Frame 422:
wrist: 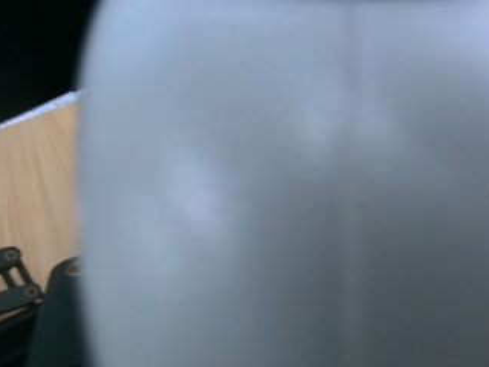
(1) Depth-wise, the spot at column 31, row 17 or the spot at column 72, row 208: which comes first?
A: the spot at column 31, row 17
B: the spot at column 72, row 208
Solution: B
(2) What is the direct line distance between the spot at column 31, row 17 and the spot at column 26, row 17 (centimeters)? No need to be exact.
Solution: 1 cm
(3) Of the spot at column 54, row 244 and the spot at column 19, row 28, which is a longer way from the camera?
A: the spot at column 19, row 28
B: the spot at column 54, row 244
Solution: A
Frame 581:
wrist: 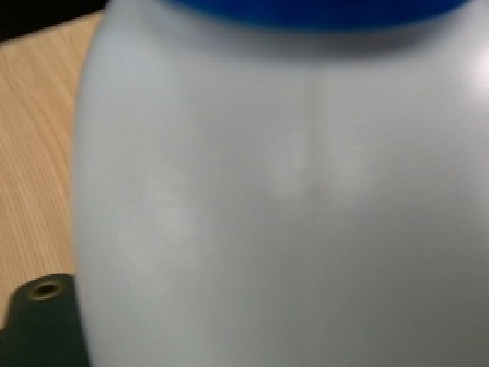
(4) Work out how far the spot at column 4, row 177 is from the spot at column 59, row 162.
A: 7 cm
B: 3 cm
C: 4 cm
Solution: C
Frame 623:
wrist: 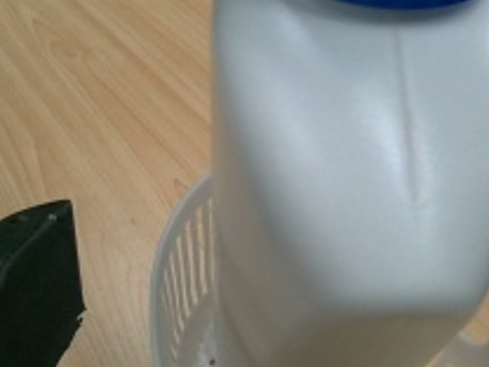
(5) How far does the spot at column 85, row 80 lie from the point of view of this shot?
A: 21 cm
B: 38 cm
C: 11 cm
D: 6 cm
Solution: B
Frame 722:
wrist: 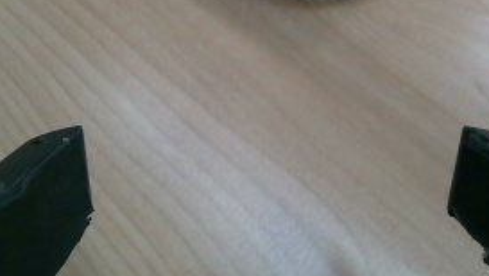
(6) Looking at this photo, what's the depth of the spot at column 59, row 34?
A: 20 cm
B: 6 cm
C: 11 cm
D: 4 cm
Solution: A
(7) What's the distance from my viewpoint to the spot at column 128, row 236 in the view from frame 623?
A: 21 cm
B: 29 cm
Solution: B
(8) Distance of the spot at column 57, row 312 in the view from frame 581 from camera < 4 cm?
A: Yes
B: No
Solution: B
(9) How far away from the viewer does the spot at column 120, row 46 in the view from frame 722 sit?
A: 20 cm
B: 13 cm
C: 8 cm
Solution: A
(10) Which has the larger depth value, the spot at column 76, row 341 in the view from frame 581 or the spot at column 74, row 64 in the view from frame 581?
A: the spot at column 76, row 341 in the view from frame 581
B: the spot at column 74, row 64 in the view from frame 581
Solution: B
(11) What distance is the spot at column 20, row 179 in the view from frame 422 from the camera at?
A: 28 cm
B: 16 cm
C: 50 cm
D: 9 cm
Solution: A
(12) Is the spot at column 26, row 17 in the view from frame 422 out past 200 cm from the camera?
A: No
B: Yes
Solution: A
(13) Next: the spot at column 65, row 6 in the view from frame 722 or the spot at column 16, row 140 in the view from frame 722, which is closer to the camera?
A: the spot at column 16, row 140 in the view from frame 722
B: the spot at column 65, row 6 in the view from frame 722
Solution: A
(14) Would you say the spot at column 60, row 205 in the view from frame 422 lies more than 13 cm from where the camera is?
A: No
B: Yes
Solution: B
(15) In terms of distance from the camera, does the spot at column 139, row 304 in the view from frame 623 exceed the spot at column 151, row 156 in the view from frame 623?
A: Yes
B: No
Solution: B
